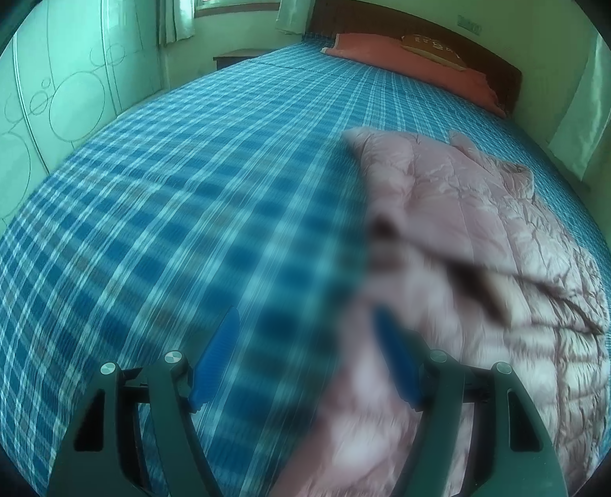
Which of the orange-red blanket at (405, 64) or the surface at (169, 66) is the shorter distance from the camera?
The orange-red blanket at (405, 64)
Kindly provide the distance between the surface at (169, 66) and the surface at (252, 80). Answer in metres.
2.061 m
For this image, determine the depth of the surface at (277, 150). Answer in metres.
0.269 m
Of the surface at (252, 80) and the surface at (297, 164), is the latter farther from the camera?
No
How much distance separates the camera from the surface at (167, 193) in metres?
0.211 m
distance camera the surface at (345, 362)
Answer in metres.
0.120 m
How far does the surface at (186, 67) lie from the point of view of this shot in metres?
1.552 m
